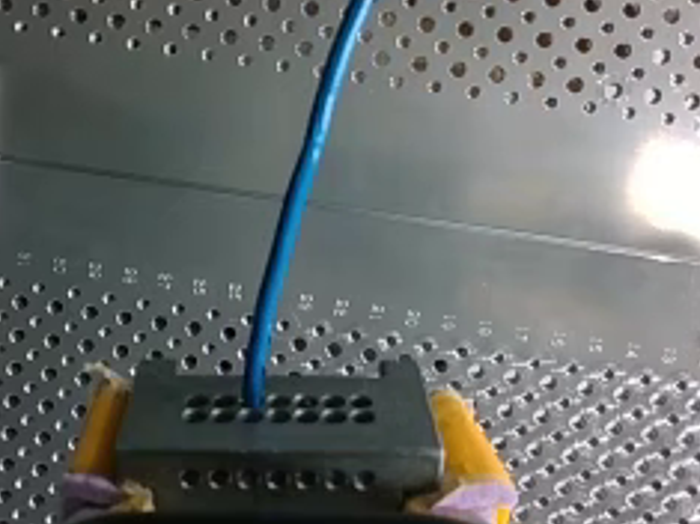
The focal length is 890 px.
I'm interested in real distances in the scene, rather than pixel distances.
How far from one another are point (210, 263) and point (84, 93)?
113 mm

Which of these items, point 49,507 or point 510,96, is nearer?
point 510,96

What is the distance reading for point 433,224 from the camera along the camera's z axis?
1.607 ft

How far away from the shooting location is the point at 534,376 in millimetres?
507

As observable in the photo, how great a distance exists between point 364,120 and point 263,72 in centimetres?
5.9

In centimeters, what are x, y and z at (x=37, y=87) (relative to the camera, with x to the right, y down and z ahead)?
(-16.7, -9.4, 47.1)

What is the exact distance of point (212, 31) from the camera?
468 millimetres

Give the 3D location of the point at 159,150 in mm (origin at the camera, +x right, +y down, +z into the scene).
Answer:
(-103, -60, 479)

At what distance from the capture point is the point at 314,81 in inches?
18.66

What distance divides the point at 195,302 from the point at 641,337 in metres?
0.24

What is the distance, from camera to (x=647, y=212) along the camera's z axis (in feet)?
1.61

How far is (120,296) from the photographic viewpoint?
1.621 feet

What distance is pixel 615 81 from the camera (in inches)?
18.79

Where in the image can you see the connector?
(281, 430)

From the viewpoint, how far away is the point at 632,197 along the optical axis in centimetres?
48.9

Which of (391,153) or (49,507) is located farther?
(49,507)

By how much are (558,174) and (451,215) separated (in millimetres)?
59
